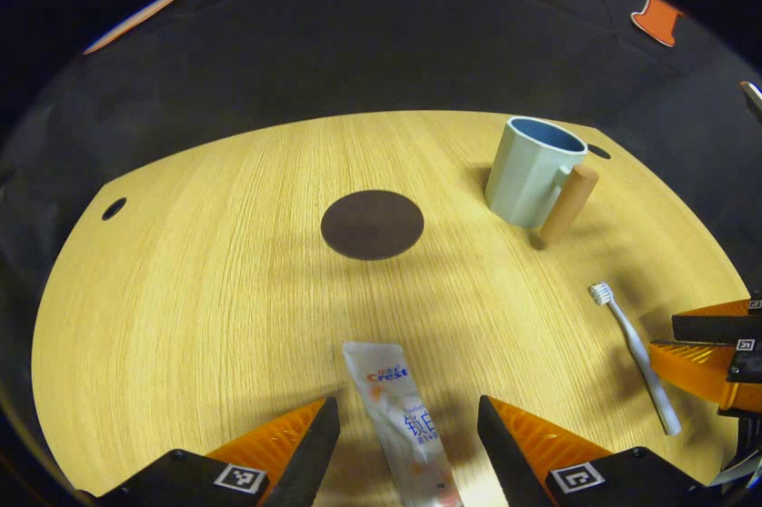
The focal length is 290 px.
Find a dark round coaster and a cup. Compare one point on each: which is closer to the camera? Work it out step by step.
Dark round coaster: pixel (372, 223), depth ≈ 22.0 cm
Cup: pixel (541, 183), depth ≈ 18.1 cm
Comparison: 18.1 < 22.0
Answer: cup
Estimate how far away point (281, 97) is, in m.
0.280
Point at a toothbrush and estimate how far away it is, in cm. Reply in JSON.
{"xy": [602, 293], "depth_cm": 18.7}
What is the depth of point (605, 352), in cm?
16.6
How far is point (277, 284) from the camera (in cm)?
18.7
